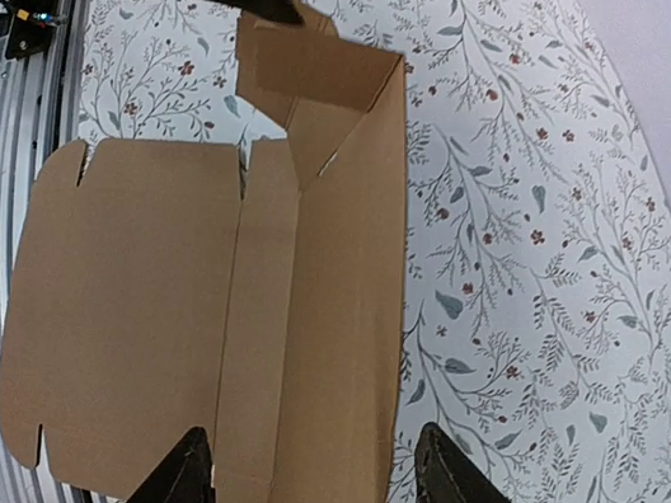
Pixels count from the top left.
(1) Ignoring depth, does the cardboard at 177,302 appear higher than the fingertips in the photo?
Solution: Yes.
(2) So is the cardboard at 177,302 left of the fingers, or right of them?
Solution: Left, judging by the image.
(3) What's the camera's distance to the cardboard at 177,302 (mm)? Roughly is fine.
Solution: Estimated at 387 mm.
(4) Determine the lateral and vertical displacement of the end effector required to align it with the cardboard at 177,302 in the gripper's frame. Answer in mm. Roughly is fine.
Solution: Move 122 mm to the left and 142 mm down.
